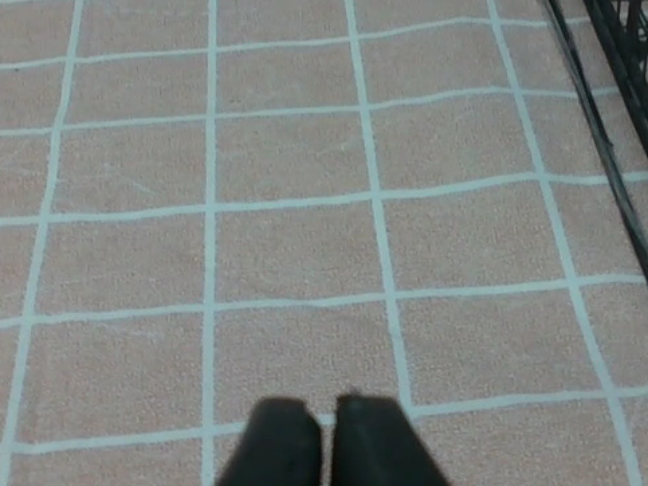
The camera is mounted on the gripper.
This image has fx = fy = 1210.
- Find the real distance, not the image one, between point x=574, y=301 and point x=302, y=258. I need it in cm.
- 7.2 cm
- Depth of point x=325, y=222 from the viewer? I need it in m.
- 0.337 m
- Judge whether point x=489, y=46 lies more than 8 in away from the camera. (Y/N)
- Y
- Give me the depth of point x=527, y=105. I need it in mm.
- 369 mm
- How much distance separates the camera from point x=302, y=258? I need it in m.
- 0.328 m
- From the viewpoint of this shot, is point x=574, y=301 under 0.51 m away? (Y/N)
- Y
